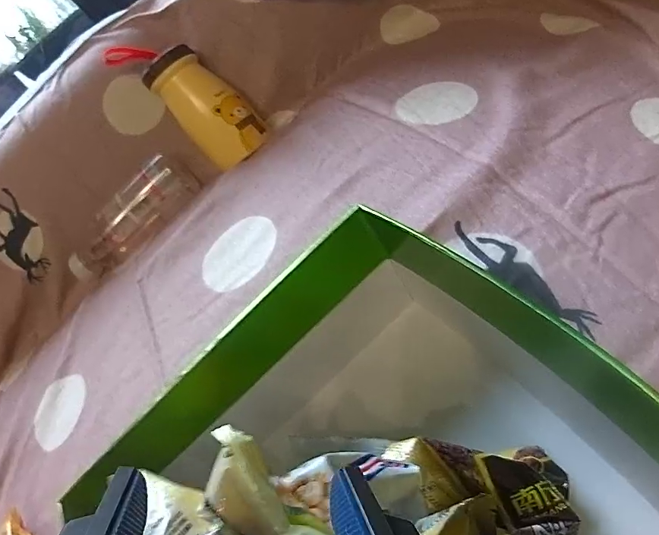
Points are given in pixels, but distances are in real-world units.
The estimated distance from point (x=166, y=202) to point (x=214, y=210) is 7.5cm.
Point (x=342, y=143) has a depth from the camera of 36.8cm.
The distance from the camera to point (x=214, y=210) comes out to 39.9cm.
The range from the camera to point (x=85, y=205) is 45.5cm.
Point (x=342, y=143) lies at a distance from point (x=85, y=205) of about 28.4cm.
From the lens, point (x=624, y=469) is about 14.1cm away.
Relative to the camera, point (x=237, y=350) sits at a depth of 19.6cm.
